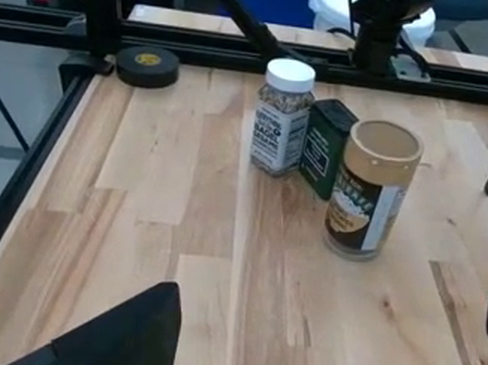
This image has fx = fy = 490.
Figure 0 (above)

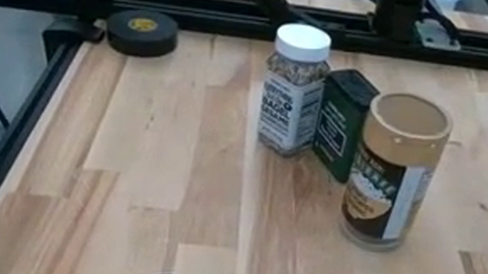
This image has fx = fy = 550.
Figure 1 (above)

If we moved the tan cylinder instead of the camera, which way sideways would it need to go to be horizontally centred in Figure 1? left
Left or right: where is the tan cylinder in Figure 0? right
